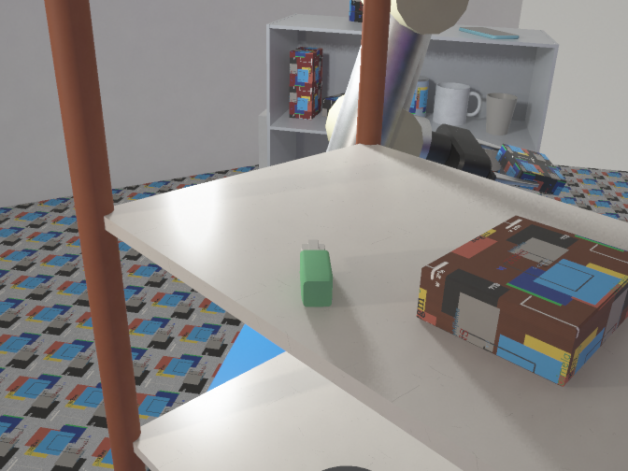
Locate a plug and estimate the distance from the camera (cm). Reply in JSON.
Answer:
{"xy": [315, 275], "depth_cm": 28.0}

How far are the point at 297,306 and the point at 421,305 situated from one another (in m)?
0.06

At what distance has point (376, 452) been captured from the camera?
43.6cm

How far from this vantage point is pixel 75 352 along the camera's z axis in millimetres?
2383

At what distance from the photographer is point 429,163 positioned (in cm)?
47.9

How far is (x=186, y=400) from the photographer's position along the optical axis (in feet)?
7.04

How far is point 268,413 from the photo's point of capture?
18.58 inches

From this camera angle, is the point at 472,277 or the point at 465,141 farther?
the point at 465,141

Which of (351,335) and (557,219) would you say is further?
(557,219)

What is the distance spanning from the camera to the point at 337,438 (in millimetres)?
448

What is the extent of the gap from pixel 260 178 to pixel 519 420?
26.8cm

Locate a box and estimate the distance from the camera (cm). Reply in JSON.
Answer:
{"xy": [531, 168], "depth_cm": 87.9}

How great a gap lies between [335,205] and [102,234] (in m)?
0.14

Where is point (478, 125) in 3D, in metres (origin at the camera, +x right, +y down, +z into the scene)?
(0.450, -0.301, 1.677)

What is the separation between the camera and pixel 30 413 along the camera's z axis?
6.821ft

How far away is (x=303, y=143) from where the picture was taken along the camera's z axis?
1910mm

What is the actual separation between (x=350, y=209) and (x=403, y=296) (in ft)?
0.35

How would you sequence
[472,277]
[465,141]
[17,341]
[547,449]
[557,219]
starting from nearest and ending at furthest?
[547,449] < [472,277] < [557,219] < [465,141] < [17,341]

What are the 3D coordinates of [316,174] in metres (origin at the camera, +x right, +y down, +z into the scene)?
(0.002, -0.044, 0.448)
